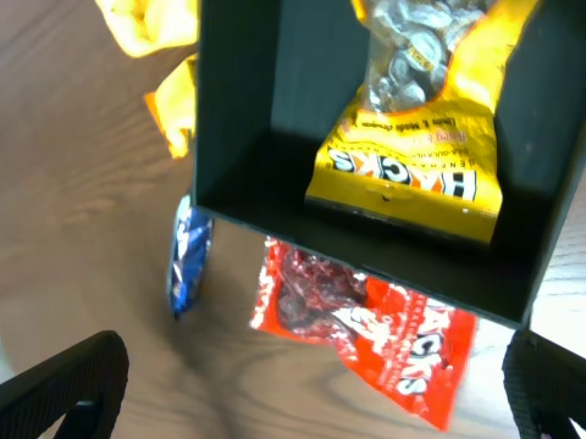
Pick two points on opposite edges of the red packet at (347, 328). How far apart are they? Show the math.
True span ≈ 15.6 cm
Edge pixels: (259, 293), (462, 374)
Apparent span = √((462 − 259)² + (374 − 293)²) = 219 px
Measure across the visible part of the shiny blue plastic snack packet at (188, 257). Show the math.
True span ≈ 3.1 cm
Edge pixels: (171, 255), (205, 259)
Apparent span = √((205 − 171)² + (259 − 255)²) = 34 px
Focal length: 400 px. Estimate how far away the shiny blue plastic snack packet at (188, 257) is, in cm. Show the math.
Depth = focal length × true span / apparent span = 400 × 3.1 / 34 = 36.5 cm
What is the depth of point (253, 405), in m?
0.395
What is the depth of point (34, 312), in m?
0.612
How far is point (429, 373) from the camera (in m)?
0.255
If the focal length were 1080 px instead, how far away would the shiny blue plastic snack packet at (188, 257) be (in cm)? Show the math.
Depth = focal length × true span / apparent span = 1080 × 3.1 / 34 = 98.5 cm
